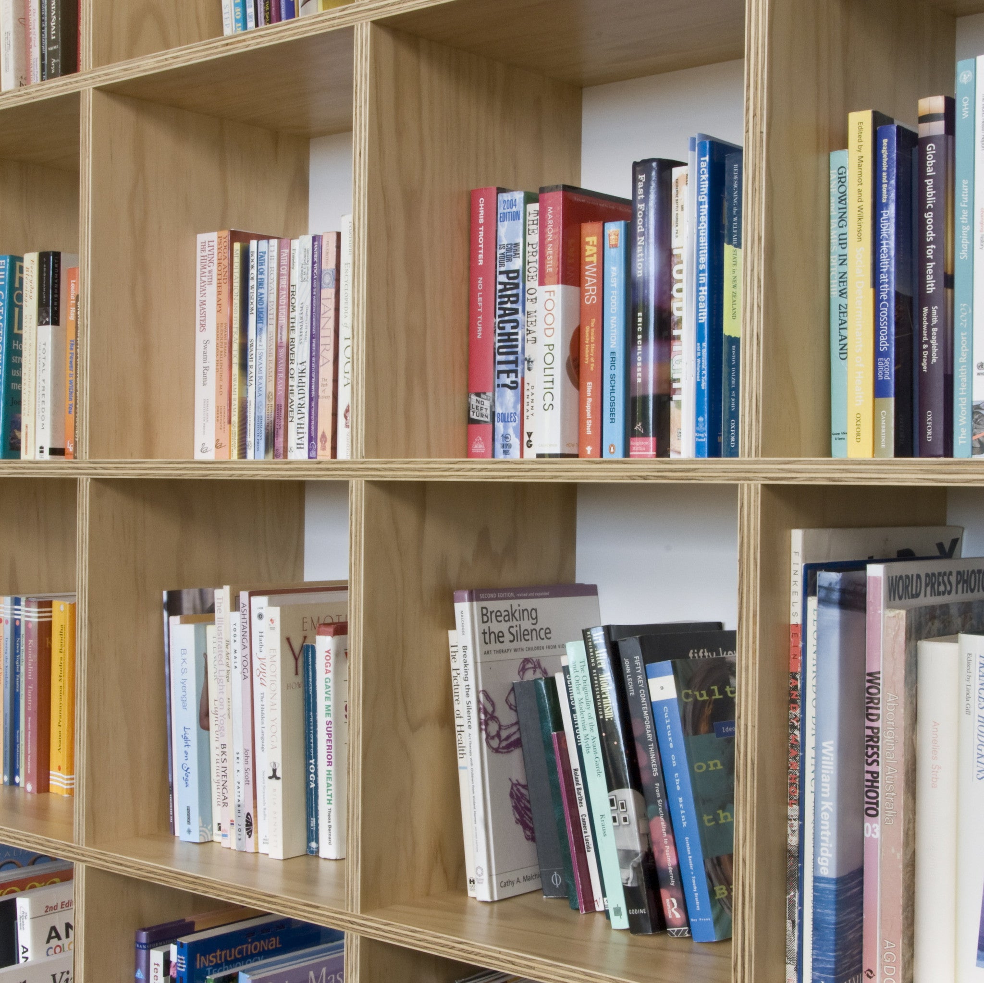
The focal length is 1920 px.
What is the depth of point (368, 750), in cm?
149.1
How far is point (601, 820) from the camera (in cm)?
145.7
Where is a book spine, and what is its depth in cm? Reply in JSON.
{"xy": [934, 279], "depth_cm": 128.2}
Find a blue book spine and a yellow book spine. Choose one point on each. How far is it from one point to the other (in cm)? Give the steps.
Blue book spine: pixel (962, 259), depth ~ 126.6 cm
Yellow book spine: pixel (859, 287), depth ~ 131.7 cm
Gap in the image plane ~ 6.0 cm
Depth gap = 131.7 - 126.6 = 5.1 cm
Total distance = sqrt(gap in the image plane**2 + depth gap**2) = sqrt(6.0**2 + 5.1**2) = 7.9 cm
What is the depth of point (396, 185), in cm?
151.9
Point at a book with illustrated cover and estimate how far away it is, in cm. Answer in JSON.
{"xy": [496, 737], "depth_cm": 153.1}
